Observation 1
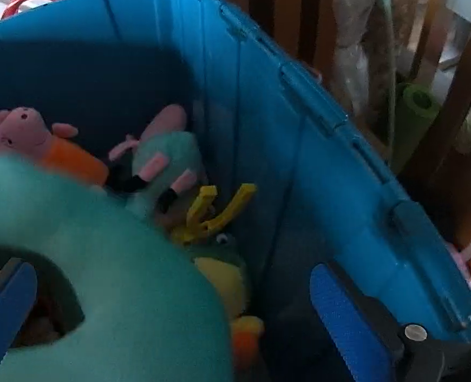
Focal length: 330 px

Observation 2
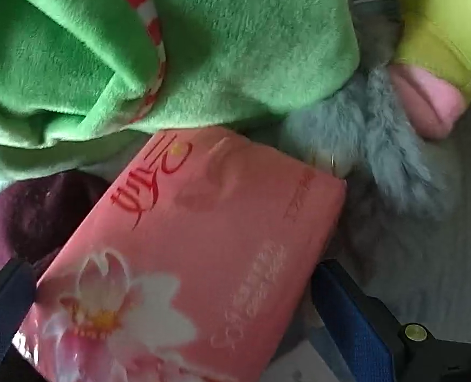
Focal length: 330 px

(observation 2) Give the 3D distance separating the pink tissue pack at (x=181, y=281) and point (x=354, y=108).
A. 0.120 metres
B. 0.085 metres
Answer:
B
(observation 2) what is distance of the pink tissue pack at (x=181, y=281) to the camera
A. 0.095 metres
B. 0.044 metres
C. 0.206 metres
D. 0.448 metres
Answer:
A
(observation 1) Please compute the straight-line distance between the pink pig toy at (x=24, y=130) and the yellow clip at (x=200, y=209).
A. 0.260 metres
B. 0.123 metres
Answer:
A
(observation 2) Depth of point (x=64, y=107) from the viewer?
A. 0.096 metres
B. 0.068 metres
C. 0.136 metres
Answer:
A
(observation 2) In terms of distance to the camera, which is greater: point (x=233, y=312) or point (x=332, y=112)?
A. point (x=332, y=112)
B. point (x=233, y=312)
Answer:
A
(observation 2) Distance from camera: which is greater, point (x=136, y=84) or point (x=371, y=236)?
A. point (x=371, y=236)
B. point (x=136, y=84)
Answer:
A
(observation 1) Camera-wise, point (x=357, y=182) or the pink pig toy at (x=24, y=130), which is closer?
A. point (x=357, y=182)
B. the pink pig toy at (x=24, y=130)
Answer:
A
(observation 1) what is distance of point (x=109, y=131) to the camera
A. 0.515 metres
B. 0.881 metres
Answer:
A
